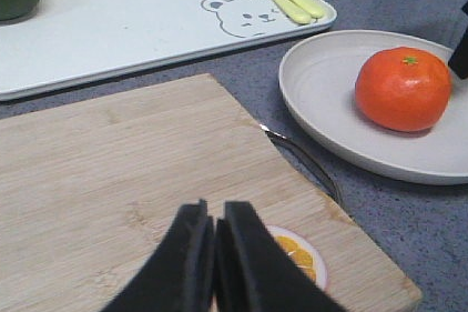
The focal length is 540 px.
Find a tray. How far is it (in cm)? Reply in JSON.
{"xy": [133, 6], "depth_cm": 56.8}
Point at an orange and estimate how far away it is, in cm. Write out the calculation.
Location: (403, 87)
Edges: (390, 128), (416, 48)
Apparent span = √((416 − 390)² + (128 − 48)²) = 84 px
True span ≈ 6.6 cm
Distance = focal length × true span / apparent span = 540 × 6.6 / 84 = 42.4 cm
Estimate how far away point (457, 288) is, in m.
0.323
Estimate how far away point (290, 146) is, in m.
0.410
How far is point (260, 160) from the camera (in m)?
0.373
